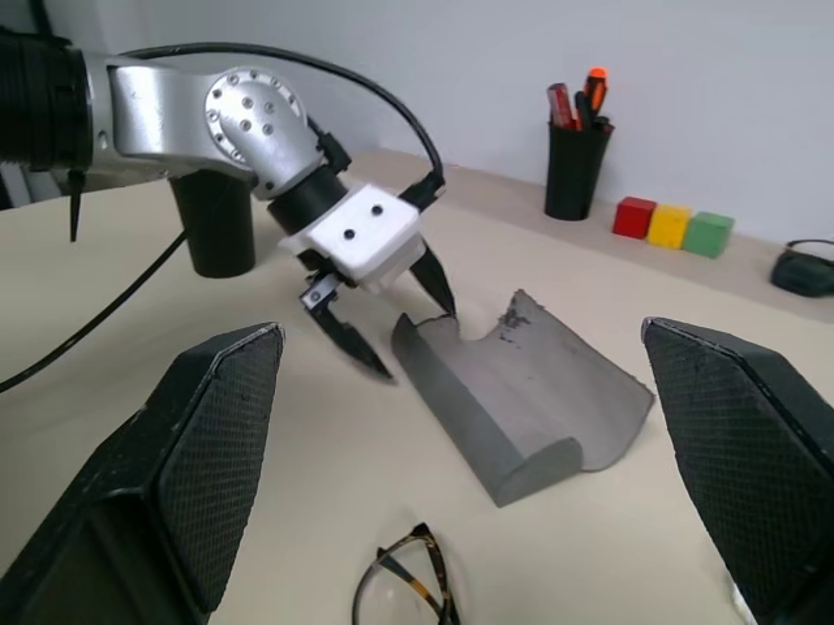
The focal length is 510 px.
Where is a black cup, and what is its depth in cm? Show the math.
Location: (568, 185)
Endpoints: (549, 171), (598, 174)
Span in pixels = sqrt((598 - 549)^2 + (174 - 171)^2) = 49 px
Actual span ≈ 6.3 cm
Distance = focal length * actual span / span in pixels = 510 * 6.3 / 49 = 65.6 cm
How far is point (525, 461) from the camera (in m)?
0.263
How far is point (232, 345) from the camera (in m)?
0.080
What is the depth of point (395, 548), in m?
0.248
